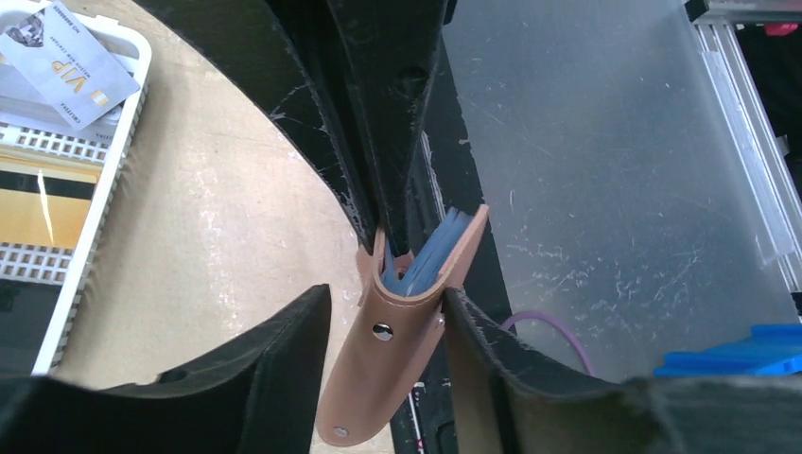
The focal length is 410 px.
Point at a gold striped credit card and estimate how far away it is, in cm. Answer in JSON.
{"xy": [48, 182], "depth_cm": 27.8}
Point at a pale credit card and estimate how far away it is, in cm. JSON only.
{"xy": [51, 47], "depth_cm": 29.0}
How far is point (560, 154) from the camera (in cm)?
44.7
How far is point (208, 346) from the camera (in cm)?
31.1
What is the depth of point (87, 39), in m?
0.295
